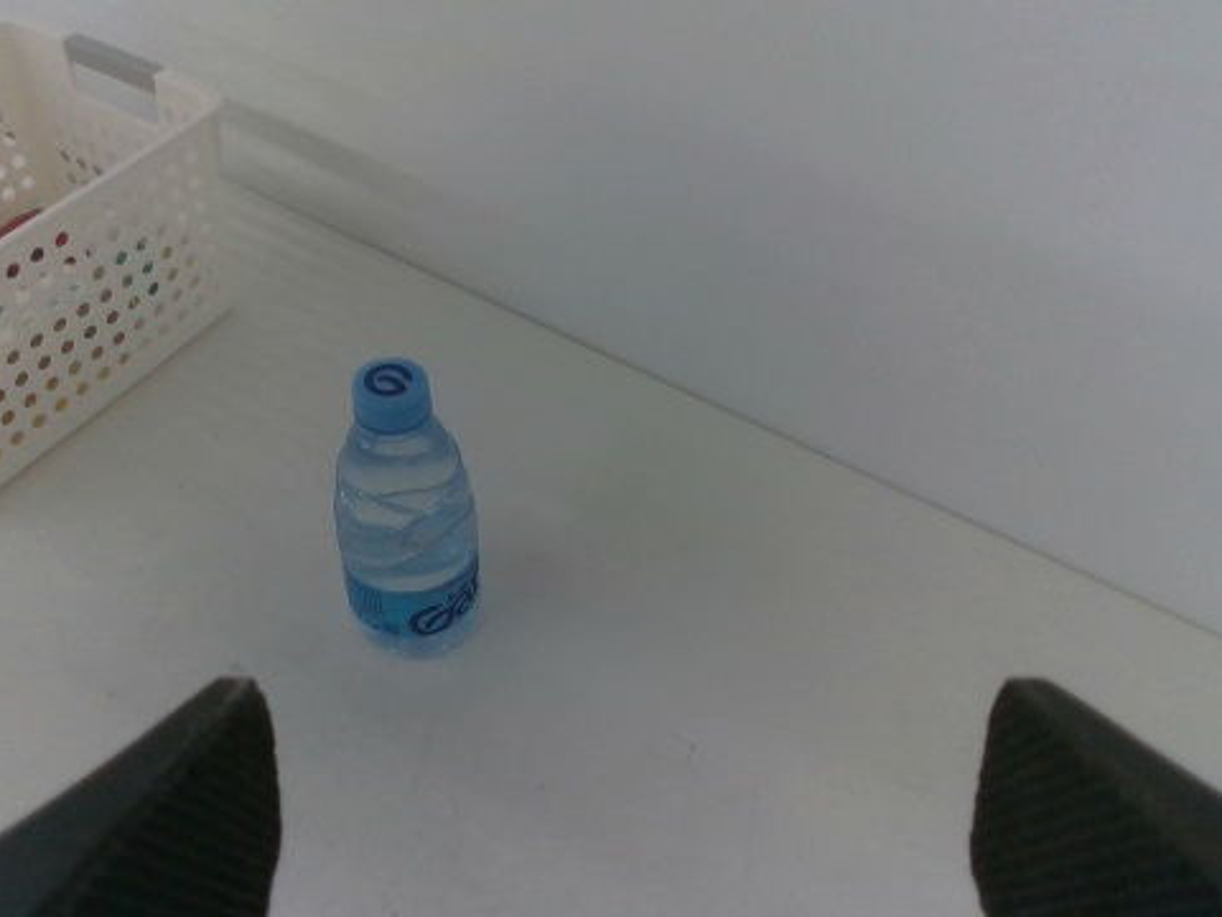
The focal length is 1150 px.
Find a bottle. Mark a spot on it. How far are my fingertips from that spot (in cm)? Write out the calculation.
Where the fingertips would meet: at (619, 775), depth ≈ 11.9 cm
Bottle: at (403, 500), depth ≈ 48.8 cm
Ahead = object depth - fingertip depth = 48.8 - 11.9 = 36.9 cm
Right of the fingertips ≈ -6.9 cm
Down from the fingertips ≈ -1.7 cm
Distance = √(ahead² + right² + down²) = √(36.9² + (-6.9)² + (-1.7)²) = 37.6 cm
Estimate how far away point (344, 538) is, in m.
0.514
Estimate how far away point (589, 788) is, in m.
0.520
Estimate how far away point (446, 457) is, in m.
0.488
